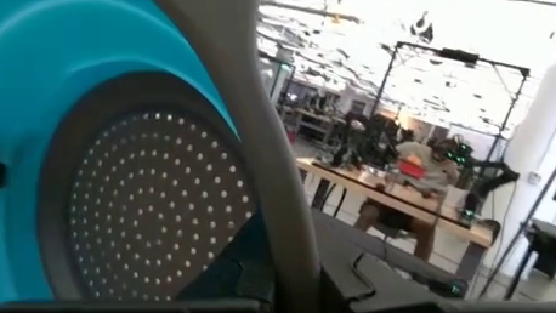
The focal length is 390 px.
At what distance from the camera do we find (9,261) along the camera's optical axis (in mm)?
159

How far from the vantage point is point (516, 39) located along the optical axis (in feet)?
11.78

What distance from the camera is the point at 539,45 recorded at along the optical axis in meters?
3.58

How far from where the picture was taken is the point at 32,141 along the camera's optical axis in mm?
158

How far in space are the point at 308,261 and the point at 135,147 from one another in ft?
0.34

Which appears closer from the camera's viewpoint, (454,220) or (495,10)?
(454,220)

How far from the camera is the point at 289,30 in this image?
158.12 inches

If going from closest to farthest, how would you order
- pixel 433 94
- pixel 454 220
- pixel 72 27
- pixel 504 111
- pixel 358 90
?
pixel 72 27 < pixel 454 220 < pixel 504 111 < pixel 433 94 < pixel 358 90

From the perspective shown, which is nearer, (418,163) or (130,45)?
(130,45)

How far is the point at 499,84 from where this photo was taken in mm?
3247

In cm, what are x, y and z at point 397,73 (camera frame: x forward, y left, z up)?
(351.4, -102.9, 72.6)

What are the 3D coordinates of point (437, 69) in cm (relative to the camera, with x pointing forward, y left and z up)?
(342.1, -133.1, 73.2)

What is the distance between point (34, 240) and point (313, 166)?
8.420 feet

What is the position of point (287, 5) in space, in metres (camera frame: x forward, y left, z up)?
(3.936, -0.082, 1.521)

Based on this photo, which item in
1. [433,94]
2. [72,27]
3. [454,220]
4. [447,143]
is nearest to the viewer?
[72,27]

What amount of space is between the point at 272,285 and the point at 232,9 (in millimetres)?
55

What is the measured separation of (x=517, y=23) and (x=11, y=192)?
4166 millimetres

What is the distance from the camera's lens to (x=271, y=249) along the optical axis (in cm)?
7.5

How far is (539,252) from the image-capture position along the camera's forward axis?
8.089 feet

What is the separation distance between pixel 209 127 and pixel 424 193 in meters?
2.88

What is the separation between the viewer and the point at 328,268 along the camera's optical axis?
7.0 centimetres

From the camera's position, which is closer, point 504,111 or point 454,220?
point 454,220

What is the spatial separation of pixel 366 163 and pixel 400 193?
36.7cm
